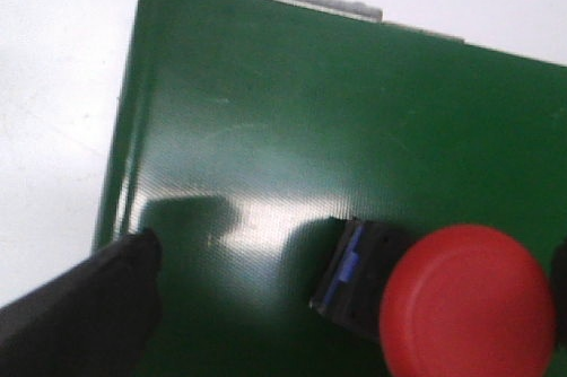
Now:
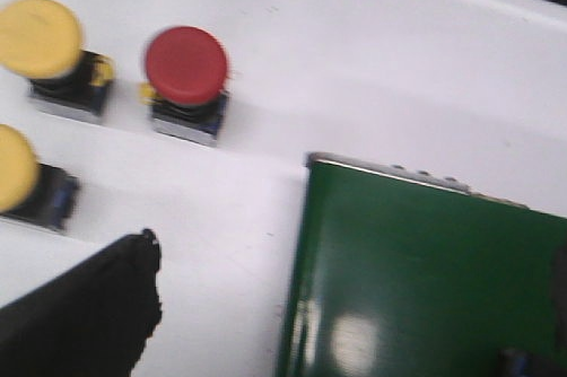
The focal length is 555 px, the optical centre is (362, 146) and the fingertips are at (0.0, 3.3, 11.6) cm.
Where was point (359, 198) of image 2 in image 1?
[213, 25]
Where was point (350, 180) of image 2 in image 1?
out of view
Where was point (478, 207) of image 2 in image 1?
[388, 37]
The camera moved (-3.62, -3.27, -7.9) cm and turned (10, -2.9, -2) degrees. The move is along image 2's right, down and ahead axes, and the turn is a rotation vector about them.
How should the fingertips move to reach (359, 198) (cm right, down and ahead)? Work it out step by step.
Same point in image 1: (213, 25)
Lens distortion: small
Without the rotation = (213, 25) rotated by (-10, 2.9, 2) degrees = (248, 120)
Parallax in x = 248 − 359 = -111 px
Pixels from centre = 248 − 362 = -114 px
Depth = (focal length × move right − pixels from centre × move ahead) / parallax = (555 × (-3.62) − (-114) × (-7.9)) / (-111) = (-2009.1 − 900.6) / (-111) = -2909.7 / (-111) = 26.2 cm
Right of the camera = (x − centre x) × depth / focal length = (359 − 362) × 26.2 / 555 = -0.1 cm
Down from the camera = (y − centre y) × depth / focal length = (198 − 146) × 26.2 / 555 = 2.5 cm
Offset = (right, down, depth) − fingertips = (-0.1, 2.5, 26.2) − (0.0, 3.3, 11.6) = (-0.1, -0.8, 14.6) cm
Between the fingers? no
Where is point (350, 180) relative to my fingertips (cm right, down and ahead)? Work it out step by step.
Same point in image 1: out of view, so can't triangulate
Depth by eye ≈ 26.4 cm
Right of the camera = (x − centre x) × depth / focal length = (350 − 362) × 26.4 / 555 = -0.6 cm
Down from the camera = (y − centre y) × depth / focal length = (180 − 146) × 26.4 / 555 = 1.6 cm
Offset = (right, down, depth) − fingertips = (-0.6, 1.6, 26.4) − (0.0, 3.3, 11.6) = (-0.6, -1.7, 14.8) cm
Between the fingers? no
